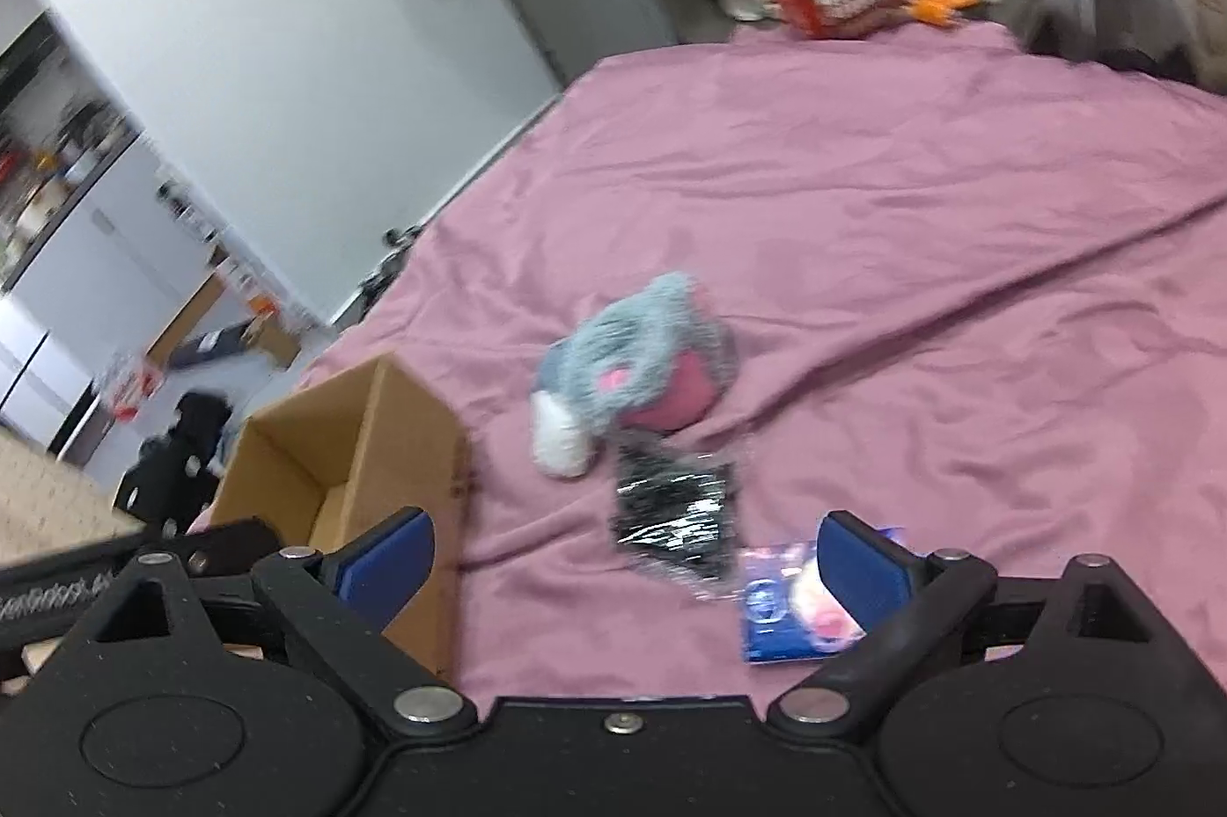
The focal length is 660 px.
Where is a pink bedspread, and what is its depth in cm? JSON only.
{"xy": [1012, 292], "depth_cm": 30.8}
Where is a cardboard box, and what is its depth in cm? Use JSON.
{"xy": [411, 443], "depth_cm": 36.8}
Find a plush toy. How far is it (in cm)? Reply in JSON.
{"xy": [650, 363], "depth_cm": 32.0}
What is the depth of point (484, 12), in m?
1.516
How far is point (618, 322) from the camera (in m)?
0.352
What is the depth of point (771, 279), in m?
0.400
